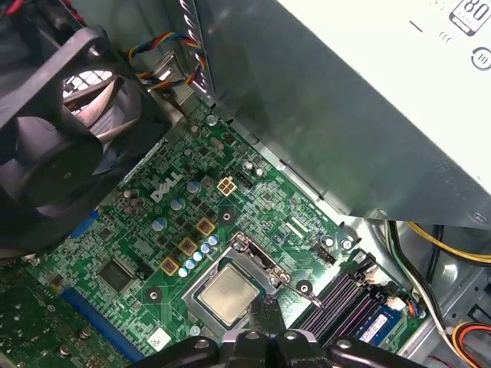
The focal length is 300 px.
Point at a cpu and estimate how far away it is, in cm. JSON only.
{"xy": [229, 295], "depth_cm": 21.0}
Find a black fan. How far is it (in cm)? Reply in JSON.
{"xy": [53, 139], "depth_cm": 10.6}
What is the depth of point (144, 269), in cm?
21.4
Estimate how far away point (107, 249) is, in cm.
21.4
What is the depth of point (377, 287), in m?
0.206
